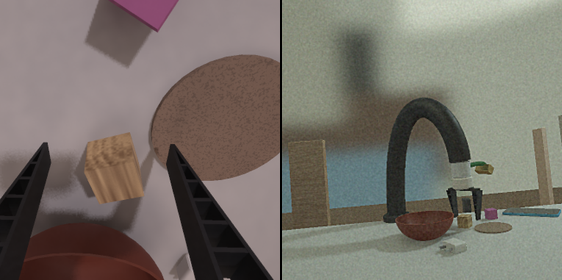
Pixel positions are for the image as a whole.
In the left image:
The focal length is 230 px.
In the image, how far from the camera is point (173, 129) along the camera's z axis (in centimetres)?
16.0

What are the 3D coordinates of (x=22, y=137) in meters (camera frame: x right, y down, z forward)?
(-0.083, -0.001, 0.155)

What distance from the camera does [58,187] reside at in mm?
187

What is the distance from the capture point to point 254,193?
212 millimetres

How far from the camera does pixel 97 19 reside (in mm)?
118

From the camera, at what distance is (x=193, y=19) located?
12.5cm

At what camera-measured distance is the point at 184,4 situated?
0.120m

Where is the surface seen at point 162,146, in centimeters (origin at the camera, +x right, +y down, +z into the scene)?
(1.5, 0.5, 16.7)

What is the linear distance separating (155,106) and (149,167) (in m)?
0.053

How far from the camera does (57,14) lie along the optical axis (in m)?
0.114

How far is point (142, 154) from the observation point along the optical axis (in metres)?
0.175

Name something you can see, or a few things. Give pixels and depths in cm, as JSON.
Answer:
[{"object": "block", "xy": [113, 169], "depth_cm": 13.9}, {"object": "bowl", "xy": [88, 266], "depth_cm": 25.6}, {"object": "coaster", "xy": [230, 115], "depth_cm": 15.8}]
